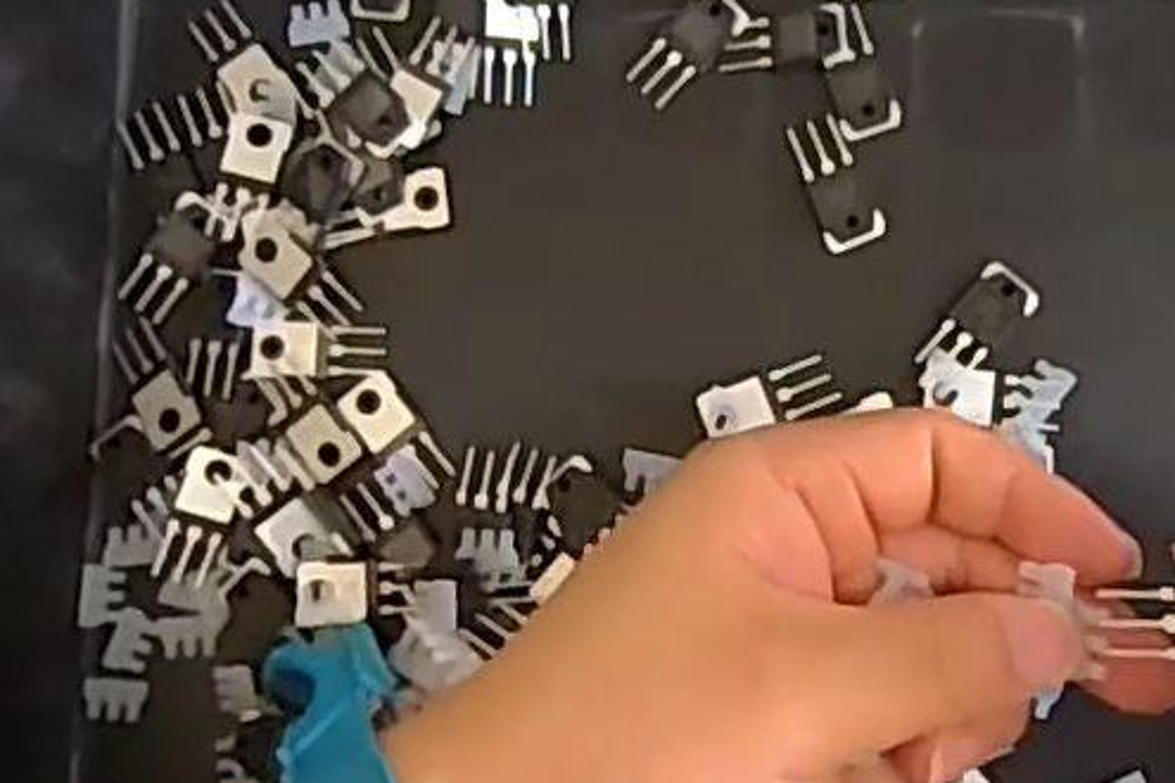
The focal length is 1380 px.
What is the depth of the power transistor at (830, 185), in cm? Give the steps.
Endpoints: (812, 117), (859, 250)
True size ≈ 3.7 cm
Size in the image = √((859 − 812)² + (250 − 117)²) = 141 px
Distance from the camera = focal length × true size ÷ size in the image = 1380 × 3.7 ÷ 141 = 36.2 cm
